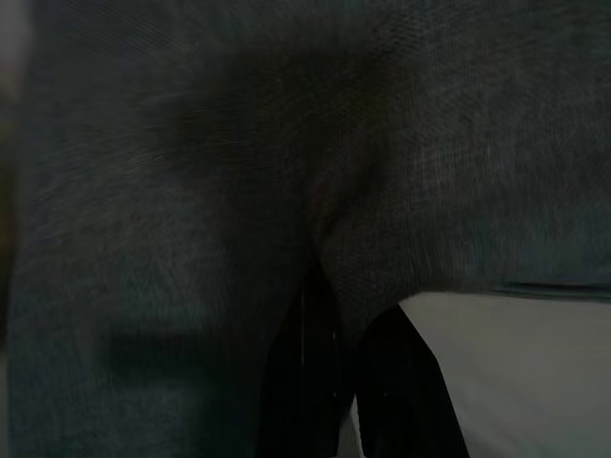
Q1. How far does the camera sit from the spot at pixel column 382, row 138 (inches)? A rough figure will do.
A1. 3

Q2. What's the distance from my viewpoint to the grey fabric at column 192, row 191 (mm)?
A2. 98

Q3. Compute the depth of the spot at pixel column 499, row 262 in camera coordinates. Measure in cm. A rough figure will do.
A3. 8

